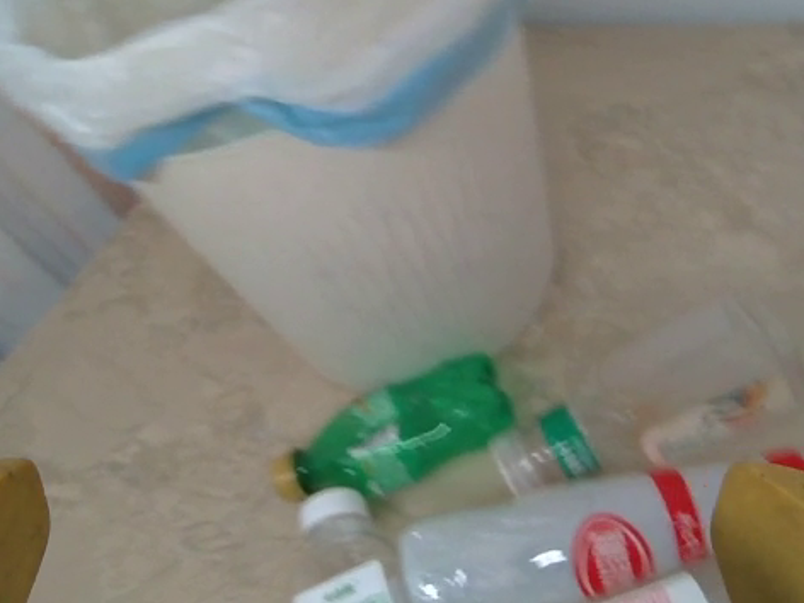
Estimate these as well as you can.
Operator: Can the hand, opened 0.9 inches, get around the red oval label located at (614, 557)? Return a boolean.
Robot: false
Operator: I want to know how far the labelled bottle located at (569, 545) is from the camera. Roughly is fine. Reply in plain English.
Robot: Close to 12 inches.
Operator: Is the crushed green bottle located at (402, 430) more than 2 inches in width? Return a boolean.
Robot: true
